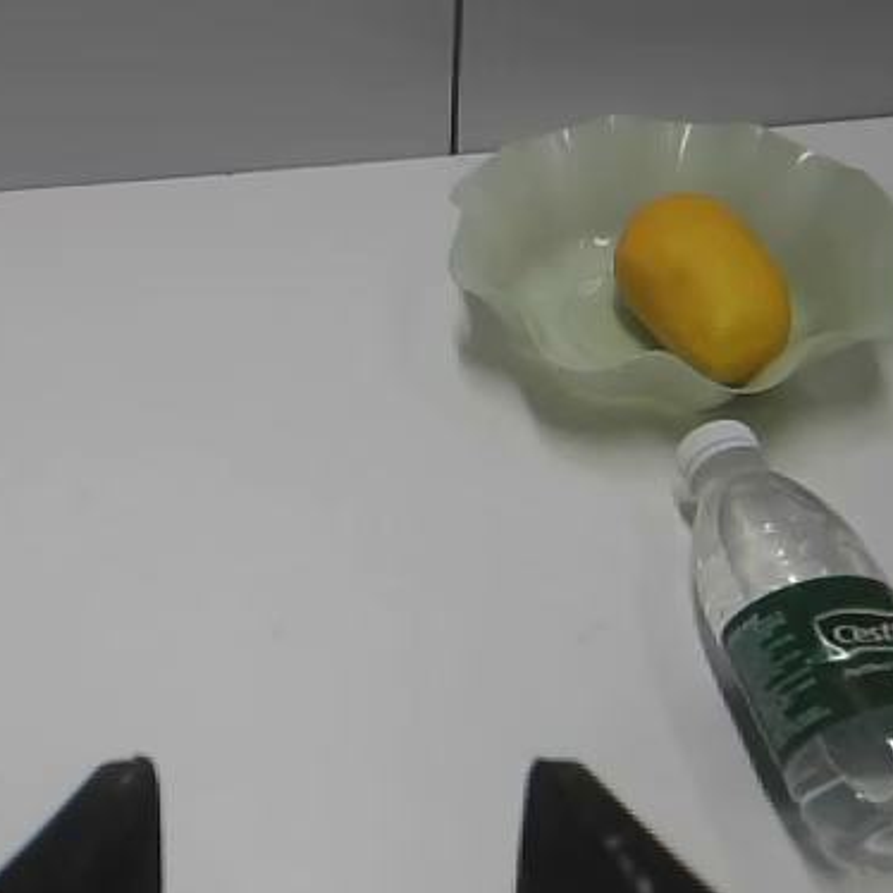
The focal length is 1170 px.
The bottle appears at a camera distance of 13in.
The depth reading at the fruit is 21in.
